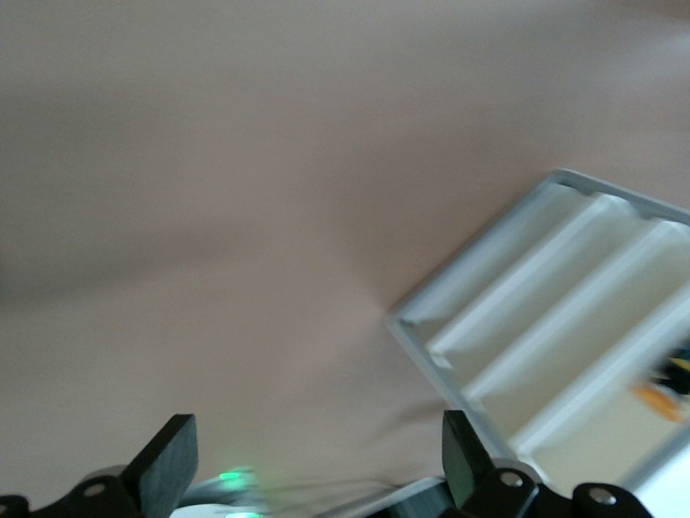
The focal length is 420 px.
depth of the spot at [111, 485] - 10.5 centimeters
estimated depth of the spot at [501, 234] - 49.4 centimeters
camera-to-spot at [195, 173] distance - 35.8 centimeters
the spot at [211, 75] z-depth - 32.6 centimeters
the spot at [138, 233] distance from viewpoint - 36.5 centimeters
